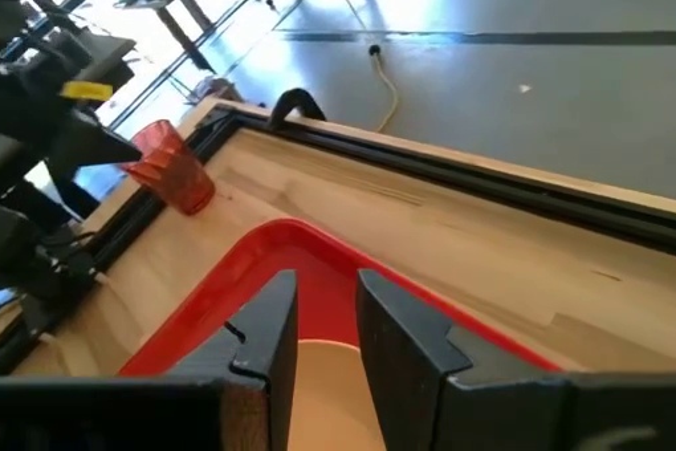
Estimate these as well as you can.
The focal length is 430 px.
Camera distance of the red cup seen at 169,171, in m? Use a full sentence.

The red cup seen at 169,171 lies at roughly 0.561 m from the camera.

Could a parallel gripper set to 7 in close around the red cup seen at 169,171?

yes

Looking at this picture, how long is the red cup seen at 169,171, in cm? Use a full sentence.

The estimate for the length of the red cup seen at 169,171 is 13.3 cm.

